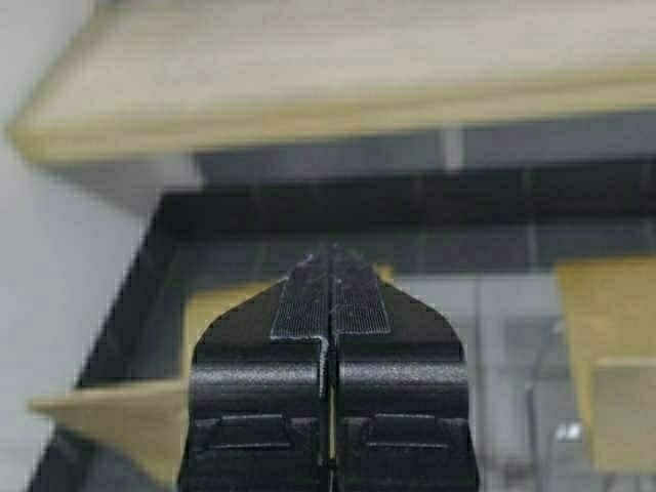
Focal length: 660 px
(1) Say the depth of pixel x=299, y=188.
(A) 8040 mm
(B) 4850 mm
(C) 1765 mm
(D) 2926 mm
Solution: C
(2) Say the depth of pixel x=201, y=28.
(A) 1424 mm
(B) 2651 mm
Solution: A
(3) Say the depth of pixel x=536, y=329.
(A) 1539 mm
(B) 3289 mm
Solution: A
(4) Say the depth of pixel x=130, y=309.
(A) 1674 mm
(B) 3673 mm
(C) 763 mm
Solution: A
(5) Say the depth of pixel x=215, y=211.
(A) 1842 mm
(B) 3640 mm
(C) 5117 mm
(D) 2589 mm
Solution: A
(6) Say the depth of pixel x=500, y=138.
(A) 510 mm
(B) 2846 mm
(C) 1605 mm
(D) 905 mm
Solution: C
